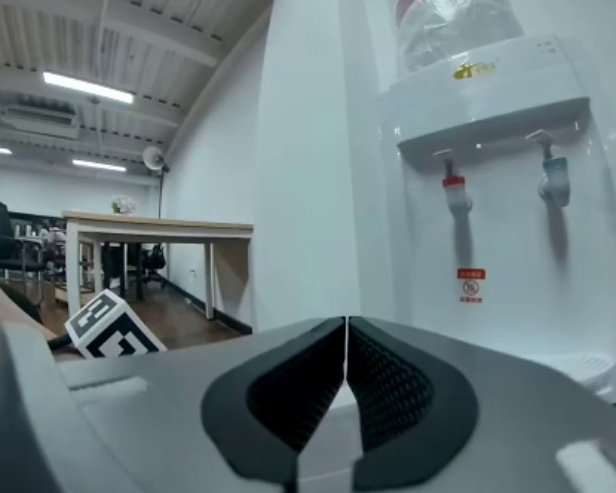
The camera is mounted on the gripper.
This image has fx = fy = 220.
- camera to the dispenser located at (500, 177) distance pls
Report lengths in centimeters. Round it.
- It's about 19 centimeters away.
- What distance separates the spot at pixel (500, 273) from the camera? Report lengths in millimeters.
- The depth is 199 millimeters.
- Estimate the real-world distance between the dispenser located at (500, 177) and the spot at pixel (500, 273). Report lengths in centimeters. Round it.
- They're about 11 centimeters apart.
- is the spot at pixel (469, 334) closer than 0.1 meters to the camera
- no
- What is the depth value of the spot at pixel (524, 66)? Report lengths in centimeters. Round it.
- Approximately 12 centimeters.
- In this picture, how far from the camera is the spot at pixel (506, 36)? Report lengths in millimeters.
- About 160 millimeters from the camera.
